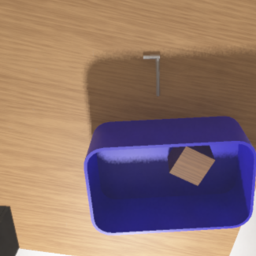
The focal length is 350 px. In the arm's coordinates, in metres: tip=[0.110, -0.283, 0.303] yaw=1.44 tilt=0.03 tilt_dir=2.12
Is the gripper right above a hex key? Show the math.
Hex key: at (158, 71)
Going straight down, the gripper lands at: (157, 46)
Offset right in the image ≈ 0.001 m
Offset up in the image ≈ -0.027 m
Image right, in the arm's axes = (cos(yaw), sin(yaw)) = (cos(1.44), sin(1.44)) = (0.130, 0.991)
Image up, in the arm's axes = (-sin(yaw), cos(yaw)) = (-0.991, 0.130)
Move = offset right · image right + offset up · image up = 0.001 · (0.130, 0.991) + (-0.027) · (-0.991, 0.130) = (0.027, -0.003) m
Target = tip + move = (0.110, -0.283) + (0.027, -0.003) = (0.137, -0.286) m
Distance to move = √(0.027² + (-0.003)²) = 0.027 m
Lined up (within 0.02 m)? 0.027 ≥ 0.02, so no
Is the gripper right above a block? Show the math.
Block: at (191, 162)
Going straight down, the gripper lands at: (157, 46)
Offset right in the image ≈ 0.034 m
Offset up in the image ≈ -0.122 m
Image right, in the arm's axes = (cos(yaw), sin(yaw)) = (cos(1.44), sin(1.44)) = (0.130, 0.991)
Image up, in the arm's axes = (-sin(yaw), cos(yaw)) = (-0.991, 0.130)
Move = offset right · image right + offset up · image up = 0.034 · (0.130, 0.991) + (-0.122) · (-0.991, 0.130) = (0.125, 0.018) m
Target = tip + move = (0.110, -0.283) + (0.125, 0.018) = (0.235, -0.265) m
Distance to move = √(0.125² + 0.018²) = 0.126 m
Lined up (within 0.02 m)? 0.126 ≥ 0.02, so no
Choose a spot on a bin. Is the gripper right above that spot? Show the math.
Bin: at (159, 194)
Going straight down, the gripper lands at: (157, 46)
Offset right in the image ≈ 0.000 m
Offset up in the image ≈ -0.190 m
Image right, in the arm's axes = (cos(yaw), sin(yaw)) = (cos(1.44), sin(1.44)) = (0.130, 0.991)
Image up, in the arm's axes = (-sin(yaw), cos(yaw)) = (-0.991, 0.130)
Move = offset right · image right + offset up · image up = 0.000 · (0.130, 0.991) + (-0.190) · (-0.991, 0.130) = (0.188, -0.025) m
Target = tip + move = (0.110, -0.283) + (0.188, -0.025) = (0.298, -0.308) m
Distance to move = √(0.188² + (-0.025)²) = 0.190 m
Lined up (within 0.02 m)? 0.190 ≥ 0.02, so no
